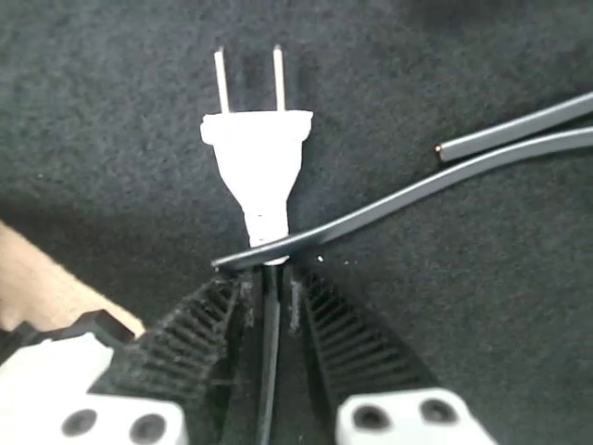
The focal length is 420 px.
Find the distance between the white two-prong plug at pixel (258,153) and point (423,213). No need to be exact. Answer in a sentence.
A straight line from the white two-prong plug at pixel (258,153) to point (423,213) would be 5 cm long.

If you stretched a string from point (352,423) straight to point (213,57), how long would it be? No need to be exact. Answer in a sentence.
The distance of point (352,423) from point (213,57) is about 8 cm.

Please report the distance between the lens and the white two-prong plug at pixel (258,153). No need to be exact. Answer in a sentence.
The camera is separated from the white two-prong plug at pixel (258,153) by 10 cm.

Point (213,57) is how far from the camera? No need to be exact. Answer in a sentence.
From where the picture was taken, point (213,57) is about 10 cm away.

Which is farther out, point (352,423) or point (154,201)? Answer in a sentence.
In this photo, of point (352,423) and point (154,201), the more distant one is point (154,201).

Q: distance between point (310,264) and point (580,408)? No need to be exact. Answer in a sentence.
The actual distance between point (310,264) and point (580,408) is close to 10 cm.

